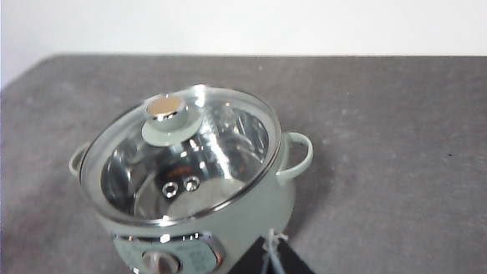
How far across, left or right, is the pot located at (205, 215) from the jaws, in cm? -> 6.7 cm to the left.
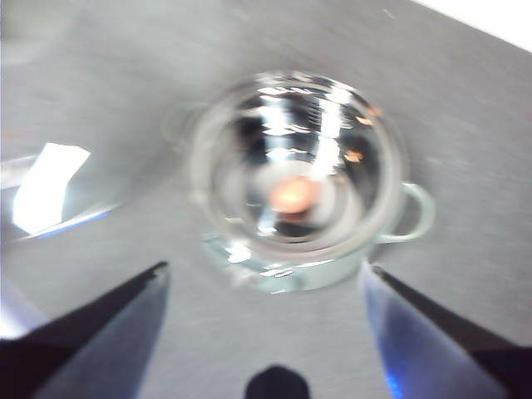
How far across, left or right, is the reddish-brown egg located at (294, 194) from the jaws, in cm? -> 2.8 cm to the right.
